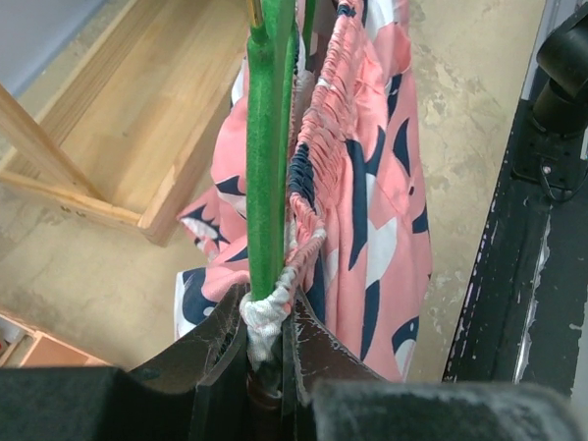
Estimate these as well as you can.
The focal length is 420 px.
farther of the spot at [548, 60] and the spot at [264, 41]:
the spot at [548, 60]
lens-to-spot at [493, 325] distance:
16.9 inches
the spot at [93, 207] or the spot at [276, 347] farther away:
the spot at [93, 207]
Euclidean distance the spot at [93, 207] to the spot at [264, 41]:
17.5 inches
